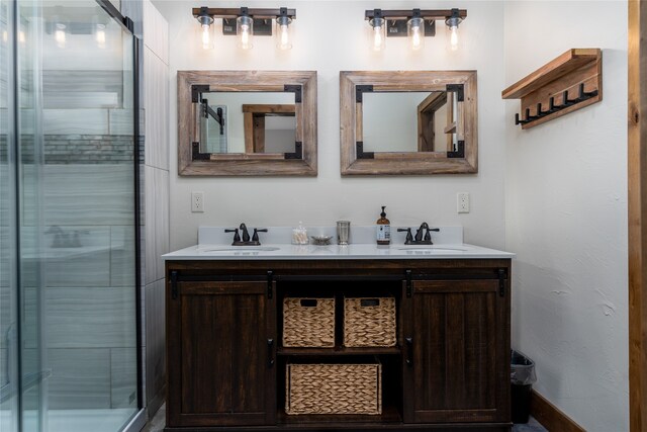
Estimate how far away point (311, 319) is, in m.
1.843
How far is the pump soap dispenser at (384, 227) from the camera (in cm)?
228.7
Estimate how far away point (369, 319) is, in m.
1.839
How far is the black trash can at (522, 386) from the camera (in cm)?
196.4
